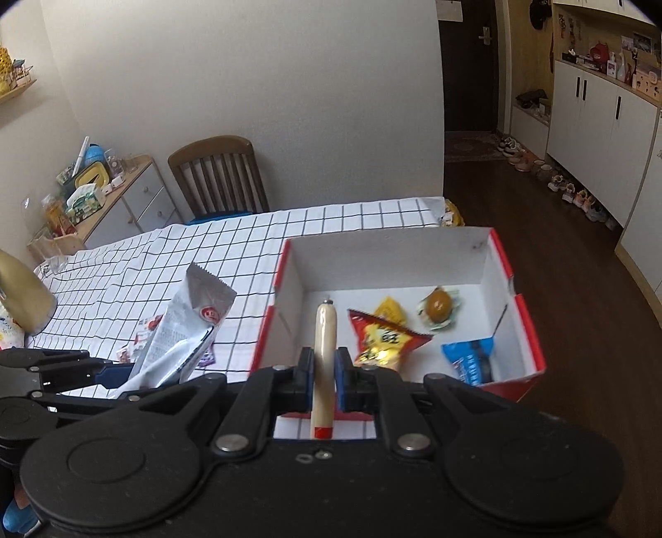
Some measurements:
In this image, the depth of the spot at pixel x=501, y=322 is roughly 12.8 in.
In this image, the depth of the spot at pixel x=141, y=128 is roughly 41.5 in.
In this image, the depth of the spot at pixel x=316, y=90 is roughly 39.6 in.
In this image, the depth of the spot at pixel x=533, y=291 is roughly 48.9 in.
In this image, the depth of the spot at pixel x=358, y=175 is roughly 50.3 in.
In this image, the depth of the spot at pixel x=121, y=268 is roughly 25.0 in.
